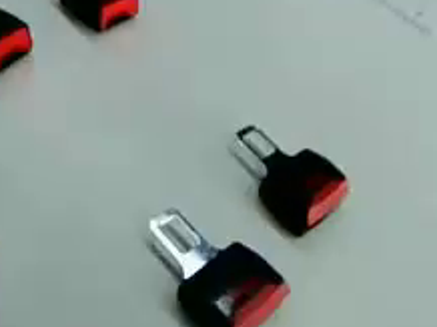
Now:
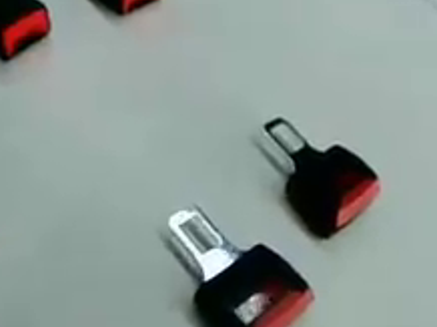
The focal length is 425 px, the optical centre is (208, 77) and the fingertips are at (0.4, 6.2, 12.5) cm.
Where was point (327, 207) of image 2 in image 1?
[299, 207]
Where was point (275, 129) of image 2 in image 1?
[247, 136]
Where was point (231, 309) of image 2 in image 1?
[213, 304]
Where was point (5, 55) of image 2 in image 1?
out of view
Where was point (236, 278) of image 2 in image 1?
[214, 275]
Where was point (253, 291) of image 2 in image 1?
[231, 286]
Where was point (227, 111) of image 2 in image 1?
[202, 122]
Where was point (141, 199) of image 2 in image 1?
[121, 207]
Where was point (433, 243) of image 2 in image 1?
[408, 241]
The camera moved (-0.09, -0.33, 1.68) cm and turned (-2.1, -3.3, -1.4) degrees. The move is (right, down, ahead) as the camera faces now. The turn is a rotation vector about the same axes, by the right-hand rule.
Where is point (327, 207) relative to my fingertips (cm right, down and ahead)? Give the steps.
Match in image 1: (299, 207)
Lens distortion: too large to triangulate
Depth: about 23.7 cm
Right of the camera: about 7.1 cm
Down from the camera: about 7.7 cm
Offset = (right, down, depth) - fingertips = (7.1, 7.7, 23.7) - (0.4, 6.2, 12.5) = (6.7, 1.5, 11.2) cm
Between the fingers? no
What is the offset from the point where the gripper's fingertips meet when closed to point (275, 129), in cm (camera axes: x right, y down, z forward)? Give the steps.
Match in image 1: (247, 136)
Lens distortion: small
With the camera's turn undone = (247, 136) rotated by (2.1, 3.3, 1.4) degrees = (270, 122)
Parallax in y = 122 - 129 = -7 px, too small to triangulate
Depth: about 29.6 cm
Right of the camera = (x - centre x) * depth / focal length = (275 - 208) * 29.6 / 425 = 4.7 cm
Down from the camera = (y - centre y) * depth / focal length = (129 - 77) * 29.6 / 425 = 3.6 cm
Offset = (right, down, depth) - fingertips = (4.7, 3.6, 29.6) - (0.4, 6.2, 12.5) = (4.3, -2.6, 17.1) cm
Between the fingers? no
